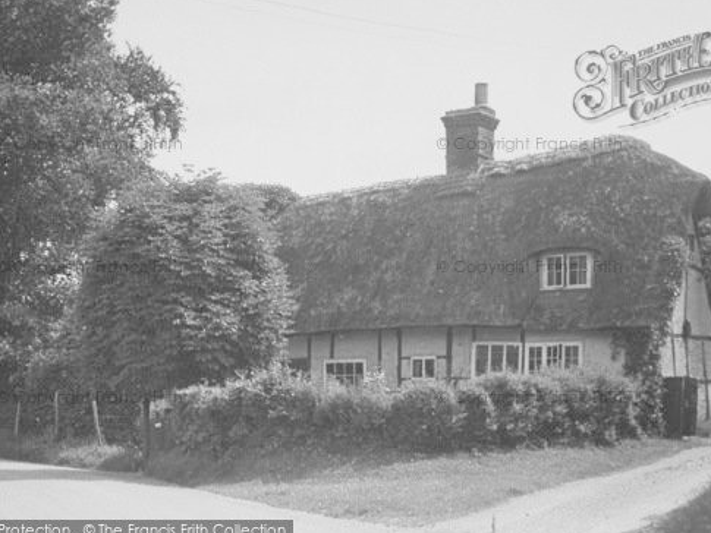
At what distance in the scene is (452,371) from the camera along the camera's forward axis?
26.6 meters

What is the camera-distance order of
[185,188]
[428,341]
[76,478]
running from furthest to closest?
[428,341] → [185,188] → [76,478]

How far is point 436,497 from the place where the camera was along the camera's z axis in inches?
566

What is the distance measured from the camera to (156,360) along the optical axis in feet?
68.0

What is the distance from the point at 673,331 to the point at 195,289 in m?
12.4

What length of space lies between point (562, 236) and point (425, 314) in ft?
14.2

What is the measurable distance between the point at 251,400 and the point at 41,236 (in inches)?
545

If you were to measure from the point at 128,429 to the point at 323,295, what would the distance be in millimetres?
7580

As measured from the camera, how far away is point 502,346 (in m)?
26.1

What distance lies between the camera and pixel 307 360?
3004 cm

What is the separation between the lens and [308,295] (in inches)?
1203

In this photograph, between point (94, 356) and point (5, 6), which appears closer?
point (94, 356)

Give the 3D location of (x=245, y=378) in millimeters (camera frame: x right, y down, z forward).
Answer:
(-2470, 2520, 21390)

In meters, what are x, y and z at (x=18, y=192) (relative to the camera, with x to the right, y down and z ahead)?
(-10.42, -2.29, 29.26)

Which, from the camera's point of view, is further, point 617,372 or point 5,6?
point 5,6

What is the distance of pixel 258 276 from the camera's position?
904 inches

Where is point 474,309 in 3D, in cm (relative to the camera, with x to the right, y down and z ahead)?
(324, 118, 2616)

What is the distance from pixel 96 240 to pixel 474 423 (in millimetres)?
9624

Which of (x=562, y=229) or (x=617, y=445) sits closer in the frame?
(x=617, y=445)

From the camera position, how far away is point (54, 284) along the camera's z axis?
31.2 meters

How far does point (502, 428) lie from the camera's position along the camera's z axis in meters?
19.2

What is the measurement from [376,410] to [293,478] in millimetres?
2255

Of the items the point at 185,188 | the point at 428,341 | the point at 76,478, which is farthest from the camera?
the point at 428,341
